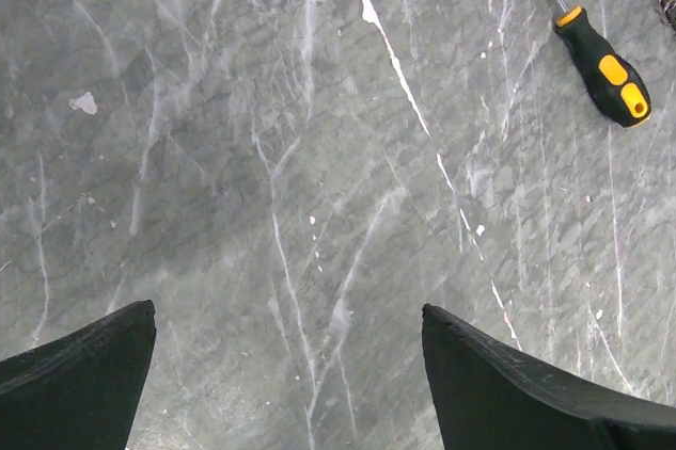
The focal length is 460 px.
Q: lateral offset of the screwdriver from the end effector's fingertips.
Right 0.230 meters.
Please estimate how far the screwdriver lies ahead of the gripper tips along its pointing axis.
~0.235 meters.
